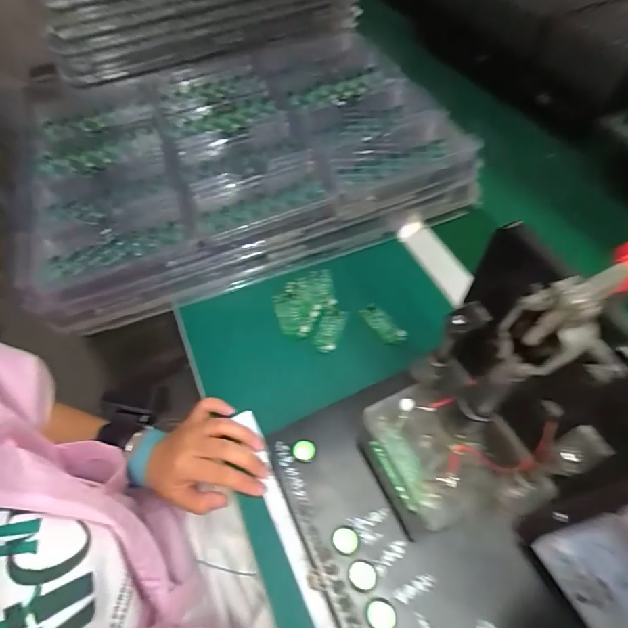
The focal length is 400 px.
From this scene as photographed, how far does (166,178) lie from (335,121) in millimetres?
249

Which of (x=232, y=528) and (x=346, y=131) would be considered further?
(x=346, y=131)

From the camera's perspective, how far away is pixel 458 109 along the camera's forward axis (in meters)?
0.752

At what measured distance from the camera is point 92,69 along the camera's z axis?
0.663m

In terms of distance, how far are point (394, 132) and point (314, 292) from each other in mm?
253

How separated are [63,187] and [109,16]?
32.1 cm

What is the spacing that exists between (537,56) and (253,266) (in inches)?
24.88

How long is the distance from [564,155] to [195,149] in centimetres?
55.5

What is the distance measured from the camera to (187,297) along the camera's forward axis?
47.1 centimetres

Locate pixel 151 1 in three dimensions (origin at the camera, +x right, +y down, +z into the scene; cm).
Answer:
(-25.7, -49.6, 62.7)

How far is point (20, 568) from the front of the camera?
22.3 centimetres

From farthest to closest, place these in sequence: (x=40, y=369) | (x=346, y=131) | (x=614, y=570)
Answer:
(x=346, y=131), (x=40, y=369), (x=614, y=570)

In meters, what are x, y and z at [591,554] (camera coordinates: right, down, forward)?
(0.163, 0.141, 0.232)

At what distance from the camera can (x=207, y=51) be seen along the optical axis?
2.280 feet

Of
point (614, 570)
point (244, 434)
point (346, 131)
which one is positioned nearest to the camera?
point (614, 570)

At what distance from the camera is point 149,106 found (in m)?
0.613

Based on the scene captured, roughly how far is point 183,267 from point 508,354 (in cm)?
36.7

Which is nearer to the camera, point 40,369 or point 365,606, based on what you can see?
point 365,606

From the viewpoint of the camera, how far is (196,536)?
473 millimetres

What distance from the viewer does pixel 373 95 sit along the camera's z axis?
58.1 cm

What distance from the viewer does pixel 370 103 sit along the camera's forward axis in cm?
57.7

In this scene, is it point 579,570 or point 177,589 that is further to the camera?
point 177,589

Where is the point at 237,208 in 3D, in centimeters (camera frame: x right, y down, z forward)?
(-9.4, -13.1, 48.9)
